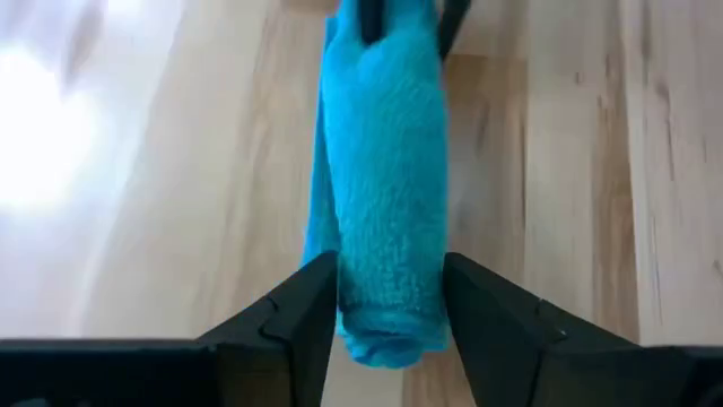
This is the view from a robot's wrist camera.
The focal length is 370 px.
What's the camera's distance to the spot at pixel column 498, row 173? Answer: 137 mm
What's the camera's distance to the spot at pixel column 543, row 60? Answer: 149 mm
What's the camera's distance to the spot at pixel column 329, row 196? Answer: 116 mm
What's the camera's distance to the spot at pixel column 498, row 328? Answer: 73 mm
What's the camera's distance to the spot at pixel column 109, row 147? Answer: 146 mm
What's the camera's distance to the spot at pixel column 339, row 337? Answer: 124 mm
